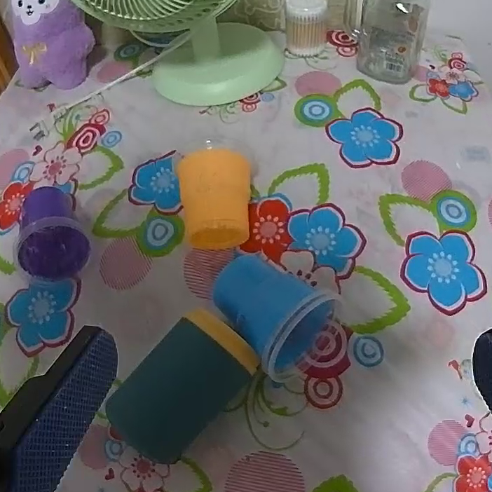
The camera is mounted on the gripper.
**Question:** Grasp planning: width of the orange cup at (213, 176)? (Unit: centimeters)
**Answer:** About 6 centimeters.

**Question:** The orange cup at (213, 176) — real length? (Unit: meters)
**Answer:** About 0.09 meters.

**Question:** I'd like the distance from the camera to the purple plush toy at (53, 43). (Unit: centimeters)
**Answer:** About 49 centimeters.

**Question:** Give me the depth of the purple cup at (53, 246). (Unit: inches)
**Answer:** About 14 inches.

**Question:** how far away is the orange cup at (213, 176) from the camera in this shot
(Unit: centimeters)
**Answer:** About 36 centimeters.

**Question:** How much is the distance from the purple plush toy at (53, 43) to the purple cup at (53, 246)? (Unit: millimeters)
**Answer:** About 313 millimeters.

